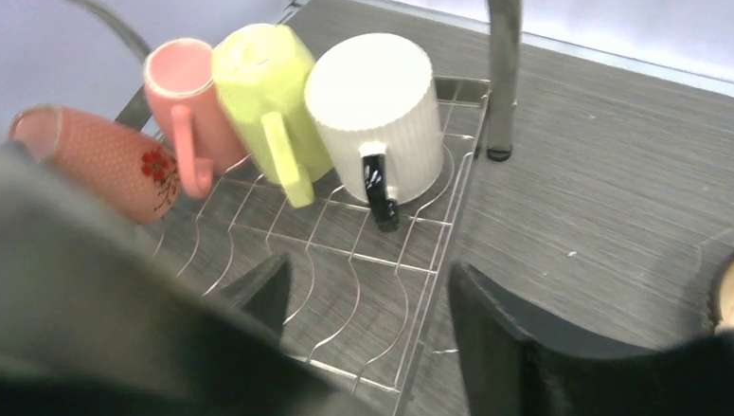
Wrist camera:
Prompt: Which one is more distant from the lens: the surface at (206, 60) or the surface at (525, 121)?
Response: the surface at (525, 121)

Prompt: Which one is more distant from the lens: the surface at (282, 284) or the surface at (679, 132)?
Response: the surface at (679, 132)

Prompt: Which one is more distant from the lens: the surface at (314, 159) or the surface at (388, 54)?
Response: the surface at (314, 159)

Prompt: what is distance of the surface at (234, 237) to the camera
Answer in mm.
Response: 395 millimetres

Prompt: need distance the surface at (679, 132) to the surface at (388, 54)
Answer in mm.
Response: 272 millimetres

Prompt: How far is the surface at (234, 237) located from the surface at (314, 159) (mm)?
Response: 135 millimetres

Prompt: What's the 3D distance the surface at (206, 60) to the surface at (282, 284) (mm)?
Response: 246 millimetres

